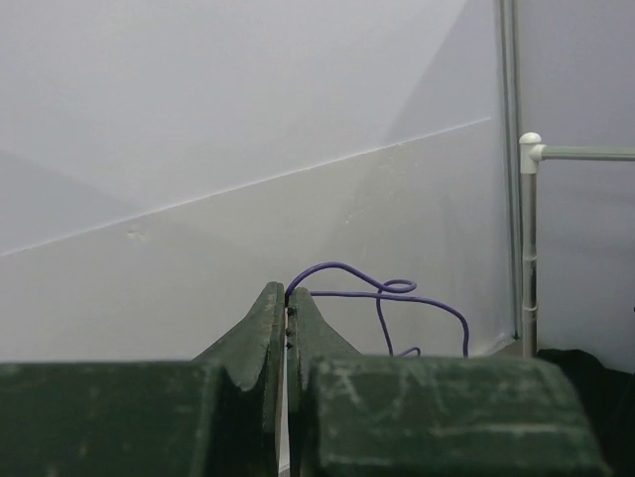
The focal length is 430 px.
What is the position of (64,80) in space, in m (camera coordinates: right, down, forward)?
(-0.354, -0.221, 0.577)

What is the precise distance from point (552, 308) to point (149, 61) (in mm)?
1024

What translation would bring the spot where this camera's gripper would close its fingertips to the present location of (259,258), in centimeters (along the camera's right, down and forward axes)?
(-9.4, 1.8, 62.7)

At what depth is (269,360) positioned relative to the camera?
0.271ft

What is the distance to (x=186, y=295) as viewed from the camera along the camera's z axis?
722mm

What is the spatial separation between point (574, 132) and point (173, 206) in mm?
794

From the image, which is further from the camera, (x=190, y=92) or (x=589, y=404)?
(x=589, y=404)

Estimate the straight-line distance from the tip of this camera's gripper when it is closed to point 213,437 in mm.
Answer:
109

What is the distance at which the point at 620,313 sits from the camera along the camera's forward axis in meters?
0.929

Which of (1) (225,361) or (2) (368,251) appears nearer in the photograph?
(1) (225,361)

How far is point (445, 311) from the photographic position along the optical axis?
1037mm

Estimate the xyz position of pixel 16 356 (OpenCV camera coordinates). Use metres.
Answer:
(-0.454, 0.177, 0.612)

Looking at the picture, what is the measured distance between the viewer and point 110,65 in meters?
0.601

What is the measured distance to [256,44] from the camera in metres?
0.698

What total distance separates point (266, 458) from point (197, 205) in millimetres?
670

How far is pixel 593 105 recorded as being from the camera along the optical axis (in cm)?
84.7

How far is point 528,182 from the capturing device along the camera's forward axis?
0.722 m

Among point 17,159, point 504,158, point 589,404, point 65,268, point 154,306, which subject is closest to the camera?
point 17,159

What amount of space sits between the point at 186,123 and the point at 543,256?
33.78 inches

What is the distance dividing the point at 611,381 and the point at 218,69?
0.993 metres

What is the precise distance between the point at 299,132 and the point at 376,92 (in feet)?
0.592

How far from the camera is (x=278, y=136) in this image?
0.749m

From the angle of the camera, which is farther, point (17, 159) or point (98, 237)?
point (98, 237)

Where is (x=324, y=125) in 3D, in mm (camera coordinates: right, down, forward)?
(12, -206, 787)

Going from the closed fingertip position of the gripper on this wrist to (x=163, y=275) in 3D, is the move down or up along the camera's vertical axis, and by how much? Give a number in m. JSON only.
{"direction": "down", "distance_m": 0.043}

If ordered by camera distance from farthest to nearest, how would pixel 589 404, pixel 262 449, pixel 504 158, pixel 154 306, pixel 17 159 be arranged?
pixel 504 158 → pixel 589 404 → pixel 154 306 → pixel 17 159 → pixel 262 449

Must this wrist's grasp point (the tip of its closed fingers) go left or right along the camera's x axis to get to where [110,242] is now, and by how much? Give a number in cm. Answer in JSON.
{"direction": "left", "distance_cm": 31.1}
